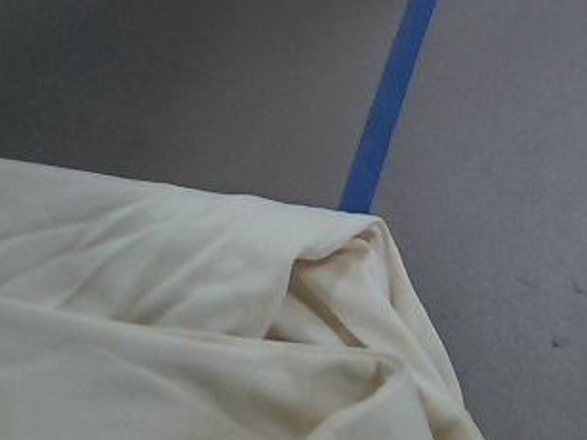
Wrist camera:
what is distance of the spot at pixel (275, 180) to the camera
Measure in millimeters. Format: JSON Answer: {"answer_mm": 290}
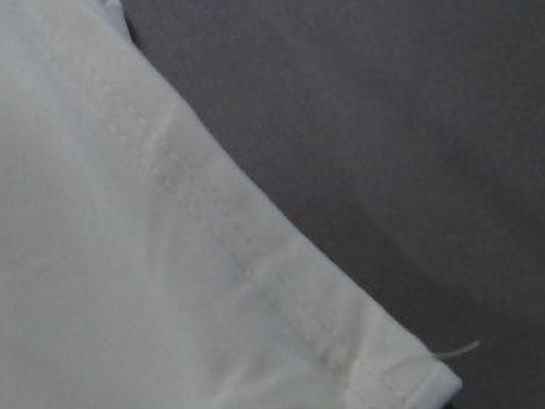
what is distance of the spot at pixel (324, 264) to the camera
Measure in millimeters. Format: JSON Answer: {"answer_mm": 166}
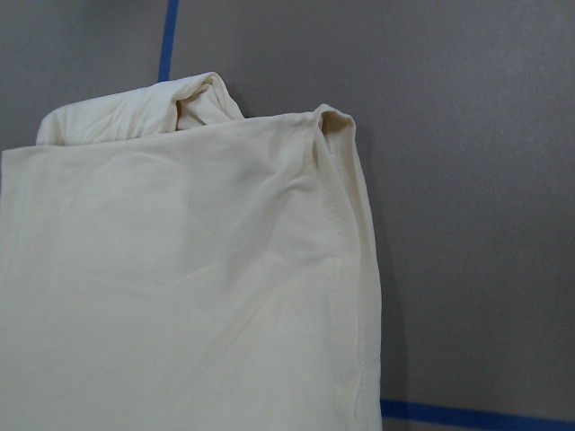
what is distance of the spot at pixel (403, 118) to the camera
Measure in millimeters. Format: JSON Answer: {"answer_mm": 270}
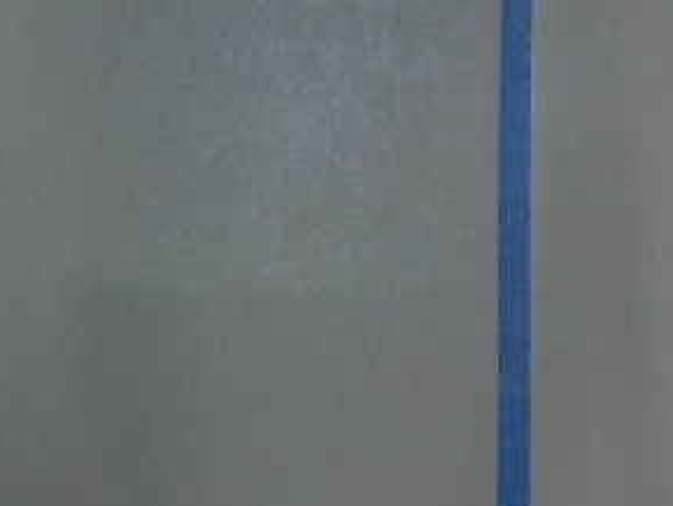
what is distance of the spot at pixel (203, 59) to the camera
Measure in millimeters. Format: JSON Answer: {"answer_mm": 338}
